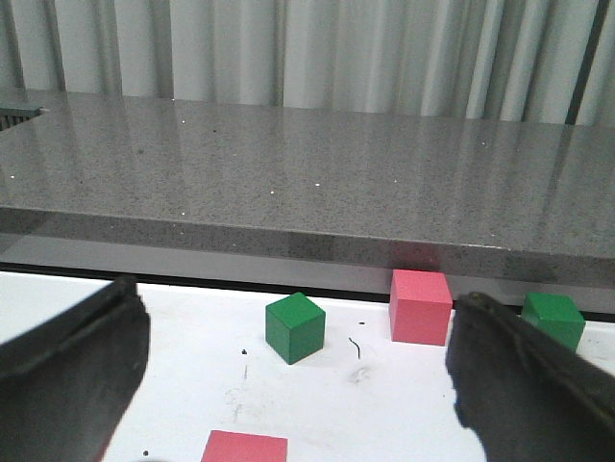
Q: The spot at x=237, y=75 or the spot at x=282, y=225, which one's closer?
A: the spot at x=282, y=225
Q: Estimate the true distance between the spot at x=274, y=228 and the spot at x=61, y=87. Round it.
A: roughly 94 cm
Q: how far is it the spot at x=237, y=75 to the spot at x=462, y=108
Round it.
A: roughly 55 cm
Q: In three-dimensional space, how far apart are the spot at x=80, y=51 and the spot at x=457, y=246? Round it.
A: roughly 103 cm
